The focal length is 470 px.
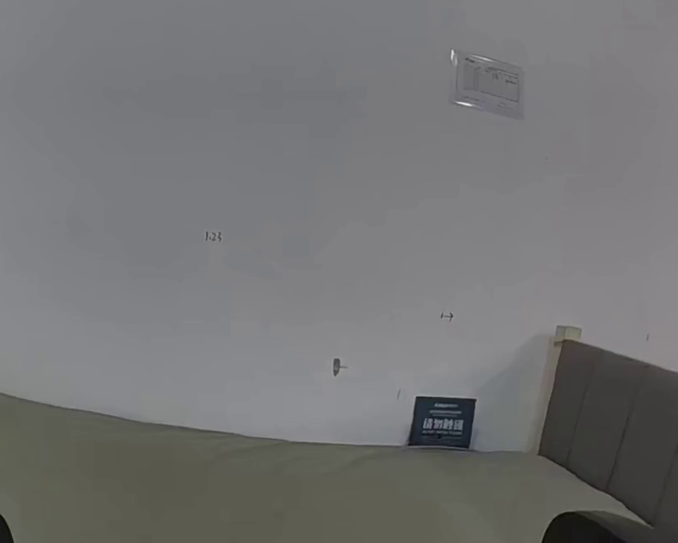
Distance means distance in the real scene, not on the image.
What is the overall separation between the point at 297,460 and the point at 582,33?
1.474 metres

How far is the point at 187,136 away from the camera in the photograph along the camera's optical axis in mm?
1063

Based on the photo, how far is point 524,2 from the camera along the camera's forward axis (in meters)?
1.205

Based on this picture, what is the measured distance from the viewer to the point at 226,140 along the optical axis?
1.079 meters

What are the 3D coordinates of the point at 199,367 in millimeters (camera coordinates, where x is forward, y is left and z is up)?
(1084, 336, -235)

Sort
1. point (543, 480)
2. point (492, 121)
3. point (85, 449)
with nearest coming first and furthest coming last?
point (85, 449)
point (543, 480)
point (492, 121)

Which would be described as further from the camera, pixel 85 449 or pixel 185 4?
pixel 185 4

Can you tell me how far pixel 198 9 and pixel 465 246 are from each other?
3.042ft

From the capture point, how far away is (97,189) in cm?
103.0

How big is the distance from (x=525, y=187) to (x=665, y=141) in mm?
635

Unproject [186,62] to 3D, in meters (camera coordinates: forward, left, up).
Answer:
(1.054, 0.370, 0.530)

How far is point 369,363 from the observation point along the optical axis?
3.793ft

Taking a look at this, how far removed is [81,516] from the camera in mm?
571

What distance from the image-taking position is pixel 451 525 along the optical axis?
0.729 m

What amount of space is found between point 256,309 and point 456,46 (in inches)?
34.83

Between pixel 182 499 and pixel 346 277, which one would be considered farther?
pixel 346 277

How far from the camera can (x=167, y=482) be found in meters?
0.750

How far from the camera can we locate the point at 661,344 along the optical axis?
1.325 meters

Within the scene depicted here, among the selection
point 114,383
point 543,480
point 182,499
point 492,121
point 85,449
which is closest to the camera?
point 182,499

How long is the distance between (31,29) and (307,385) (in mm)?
1219

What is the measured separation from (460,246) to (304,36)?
670 millimetres

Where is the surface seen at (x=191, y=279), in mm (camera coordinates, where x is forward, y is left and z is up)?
(1076, 351, -19)
